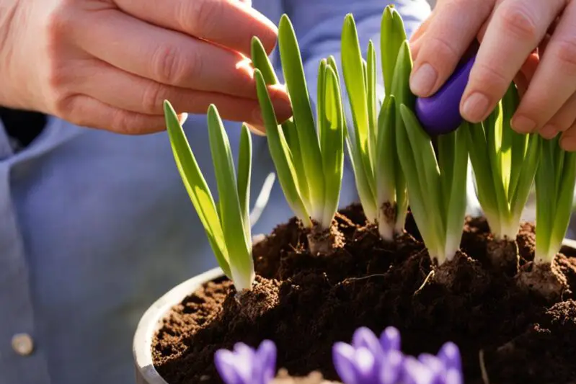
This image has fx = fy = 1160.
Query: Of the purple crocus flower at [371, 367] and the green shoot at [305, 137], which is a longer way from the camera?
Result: the green shoot
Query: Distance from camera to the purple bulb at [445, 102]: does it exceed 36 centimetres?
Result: yes
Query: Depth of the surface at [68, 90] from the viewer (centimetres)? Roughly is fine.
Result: 55 centimetres
